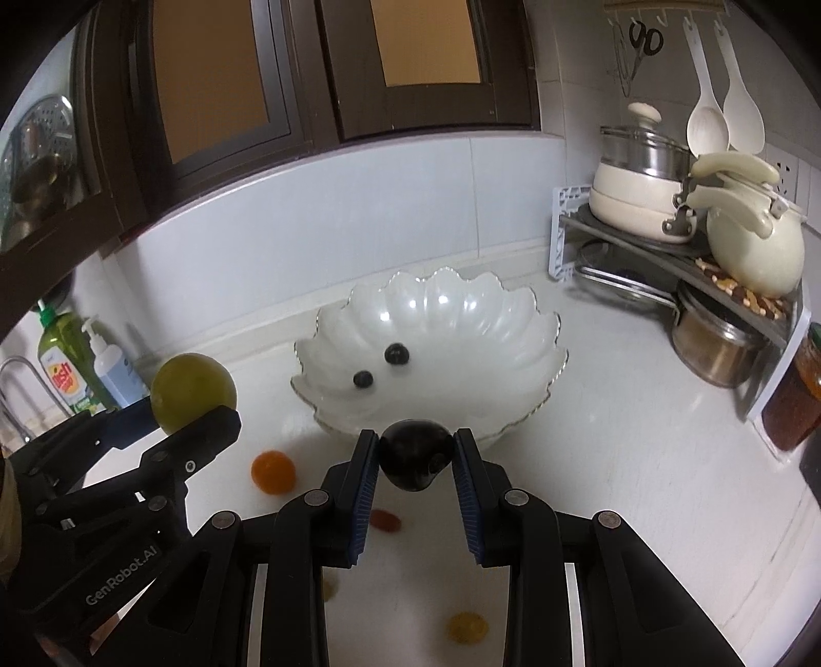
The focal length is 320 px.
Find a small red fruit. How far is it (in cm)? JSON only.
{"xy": [385, 520], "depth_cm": 23.4}
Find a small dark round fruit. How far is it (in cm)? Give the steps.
Pixel: (417, 454)
Edge pixels: (387, 479), (437, 423)
Size in the image = sqrt((437 - 387)^2 + (479 - 423)^2) = 75 px
Actual size ≈ 2.8 cm
Depth = focal length * actual size / size in the image = 320 * 2.8 / 75 = 11.9 cm
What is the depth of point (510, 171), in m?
0.42
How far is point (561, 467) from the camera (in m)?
0.26
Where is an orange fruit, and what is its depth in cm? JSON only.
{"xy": [273, 471], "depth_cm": 25.8}
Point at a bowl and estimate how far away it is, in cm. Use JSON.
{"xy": [462, 318], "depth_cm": 41.0}
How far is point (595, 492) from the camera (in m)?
0.23
